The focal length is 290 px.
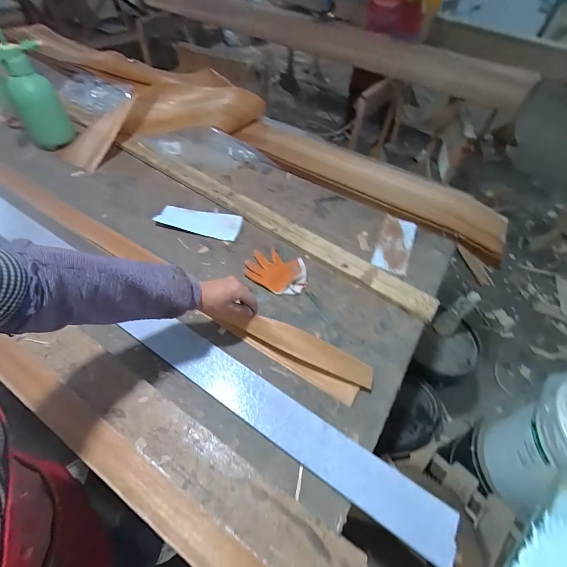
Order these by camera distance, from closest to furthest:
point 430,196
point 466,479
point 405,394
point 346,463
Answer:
point 346,463 → point 466,479 → point 405,394 → point 430,196

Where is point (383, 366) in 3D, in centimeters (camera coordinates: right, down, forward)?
(21.0, 17.5, 61.7)

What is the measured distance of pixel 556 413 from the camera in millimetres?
685

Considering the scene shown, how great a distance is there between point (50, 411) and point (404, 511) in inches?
23.49

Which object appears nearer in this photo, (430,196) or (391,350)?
(391,350)

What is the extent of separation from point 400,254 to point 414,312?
0.207m

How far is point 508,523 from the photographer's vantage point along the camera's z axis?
2.225 ft

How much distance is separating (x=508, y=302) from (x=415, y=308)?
1747 mm

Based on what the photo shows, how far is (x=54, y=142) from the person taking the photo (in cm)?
110.0

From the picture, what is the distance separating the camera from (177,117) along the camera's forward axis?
3.703 ft

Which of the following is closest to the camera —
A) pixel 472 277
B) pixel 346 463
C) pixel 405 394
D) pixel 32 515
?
pixel 32 515

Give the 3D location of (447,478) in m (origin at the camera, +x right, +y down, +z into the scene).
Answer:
(0.418, 0.497, 0.737)

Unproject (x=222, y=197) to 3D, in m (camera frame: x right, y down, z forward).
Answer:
(-0.190, -0.266, 0.925)

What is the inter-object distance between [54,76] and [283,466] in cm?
210.6

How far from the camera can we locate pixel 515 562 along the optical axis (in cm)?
48.9

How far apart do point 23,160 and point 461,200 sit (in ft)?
5.061

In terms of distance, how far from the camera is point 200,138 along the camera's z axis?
1.138 metres

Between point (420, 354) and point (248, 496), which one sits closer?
point (248, 496)

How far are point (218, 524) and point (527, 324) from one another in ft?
7.236

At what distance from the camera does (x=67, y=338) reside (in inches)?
22.78

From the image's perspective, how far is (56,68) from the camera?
1537 millimetres

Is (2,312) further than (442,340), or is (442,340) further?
(442,340)

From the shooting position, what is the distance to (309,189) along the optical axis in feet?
3.342
